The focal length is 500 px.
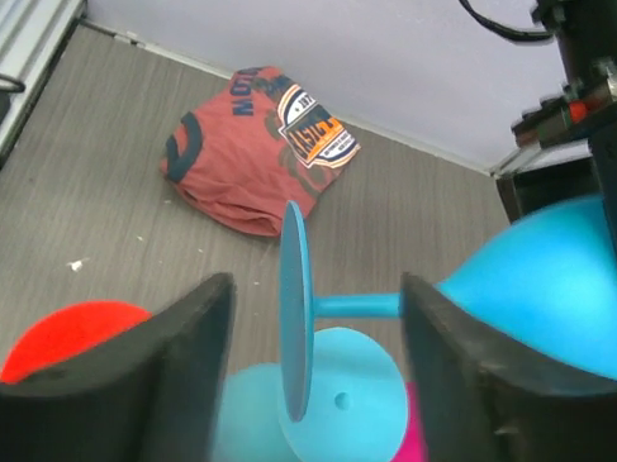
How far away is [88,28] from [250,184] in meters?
0.310

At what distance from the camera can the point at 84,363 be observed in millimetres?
82

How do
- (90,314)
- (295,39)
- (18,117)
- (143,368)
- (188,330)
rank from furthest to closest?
(295,39)
(18,117)
(90,314)
(188,330)
(143,368)

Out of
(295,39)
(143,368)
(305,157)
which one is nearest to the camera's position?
(143,368)

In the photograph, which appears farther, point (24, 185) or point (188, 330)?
point (24, 185)

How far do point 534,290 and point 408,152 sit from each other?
627 mm

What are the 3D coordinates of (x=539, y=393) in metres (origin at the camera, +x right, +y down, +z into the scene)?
(0.027, 0.019, 0.058)

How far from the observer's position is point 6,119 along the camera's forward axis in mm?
543

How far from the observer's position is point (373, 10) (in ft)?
2.148

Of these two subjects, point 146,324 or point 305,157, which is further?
point 305,157

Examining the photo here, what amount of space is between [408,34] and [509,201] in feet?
1.690

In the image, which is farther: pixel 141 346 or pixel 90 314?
pixel 90 314

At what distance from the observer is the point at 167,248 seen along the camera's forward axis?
1.807ft

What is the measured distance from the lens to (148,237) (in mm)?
549

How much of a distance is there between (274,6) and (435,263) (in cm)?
41.3

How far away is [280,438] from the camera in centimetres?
30.4

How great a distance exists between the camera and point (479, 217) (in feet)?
2.508

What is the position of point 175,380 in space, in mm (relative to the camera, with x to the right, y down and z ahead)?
(-25, 28, 94)

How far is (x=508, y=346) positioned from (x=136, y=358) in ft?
0.215

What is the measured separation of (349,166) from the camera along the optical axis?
2.321ft

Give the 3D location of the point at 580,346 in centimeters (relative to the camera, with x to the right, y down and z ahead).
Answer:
(8.8, 3.7, 15.8)

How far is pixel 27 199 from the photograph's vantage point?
51.8 centimetres

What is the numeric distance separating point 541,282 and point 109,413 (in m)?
0.142
